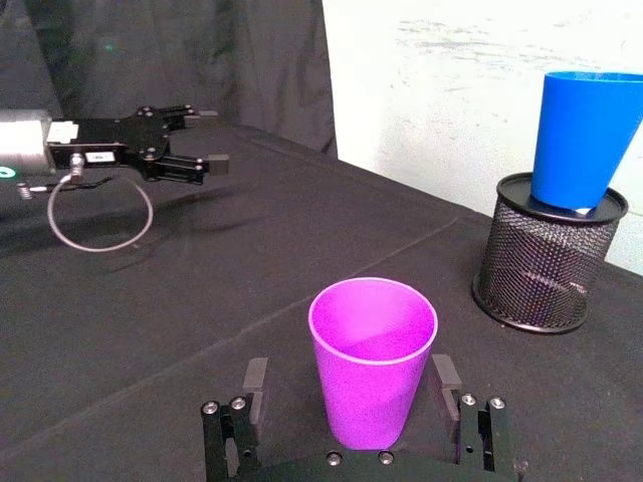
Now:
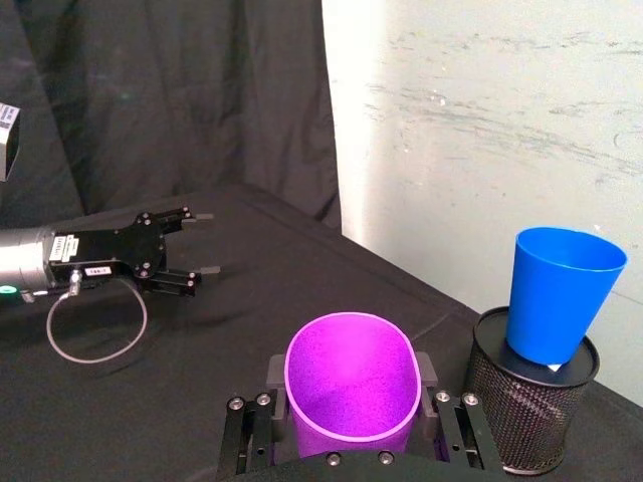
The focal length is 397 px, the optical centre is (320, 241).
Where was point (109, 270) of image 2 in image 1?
[111, 157]
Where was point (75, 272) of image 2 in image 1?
[76, 156]
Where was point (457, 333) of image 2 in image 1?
[469, 231]
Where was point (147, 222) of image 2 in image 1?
[148, 114]
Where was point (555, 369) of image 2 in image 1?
[583, 212]
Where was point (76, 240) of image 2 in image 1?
[76, 126]
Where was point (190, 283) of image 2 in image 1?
[198, 167]
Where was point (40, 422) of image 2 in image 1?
[47, 309]
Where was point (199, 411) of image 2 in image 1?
[211, 296]
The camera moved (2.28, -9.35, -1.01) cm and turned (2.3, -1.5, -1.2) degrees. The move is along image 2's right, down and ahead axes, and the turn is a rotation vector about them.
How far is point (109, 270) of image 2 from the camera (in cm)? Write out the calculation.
Same point in image 1: (111, 157)
Lens distortion: small
Corrected for the turn = (111, 157) rotated by (-2.3, 1.5, 1.2) degrees = (127, 170)
Parallax in y = 170 - 270 = -100 px
Pixels from centre = 170 - 241 = -71 px
Depth = (focal length · move down - pixels from centre · move ahead) / parallax = (397 · (-9.35) - (-71) · (-1.01)) / (-100) = (-3711.95 - 71.71) / (-100) = -3783.66 / (-100) = 37.8 cm
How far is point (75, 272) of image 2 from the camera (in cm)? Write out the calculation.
Same point in image 1: (76, 156)
Lens distortion: small
Corrected for the turn = (76, 156) rotated by (-2.3, 1.5, 1.2) degrees = (94, 169)
Parallax in y = 169 - 272 = -103 px
Pixels from centre = 169 - 241 = -72 px
Depth = (focal length · move down - pixels from centre · move ahead) / parallax = (397 · (-9.35) - (-72) · (-1.01)) / (-103) = (-3711.95 - 72.72) / (-103) = -3784.67 / (-103) = 36.7 cm
